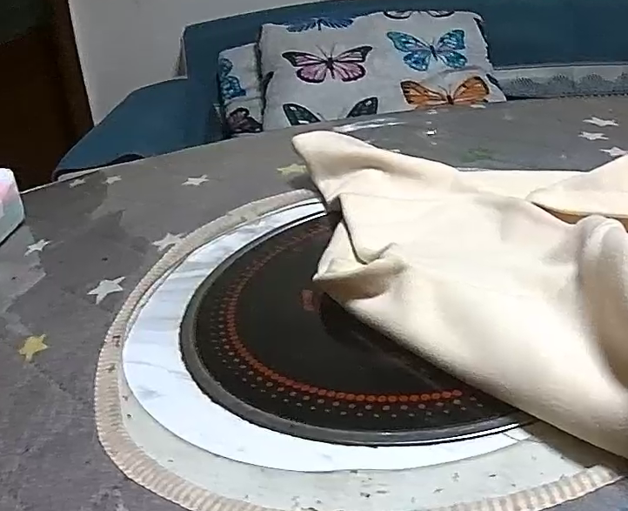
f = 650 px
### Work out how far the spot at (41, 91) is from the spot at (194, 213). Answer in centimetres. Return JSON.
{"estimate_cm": 191}

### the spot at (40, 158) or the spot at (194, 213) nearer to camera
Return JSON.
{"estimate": "spot at (194, 213)"}

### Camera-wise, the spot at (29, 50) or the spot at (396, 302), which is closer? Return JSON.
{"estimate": "spot at (396, 302)"}

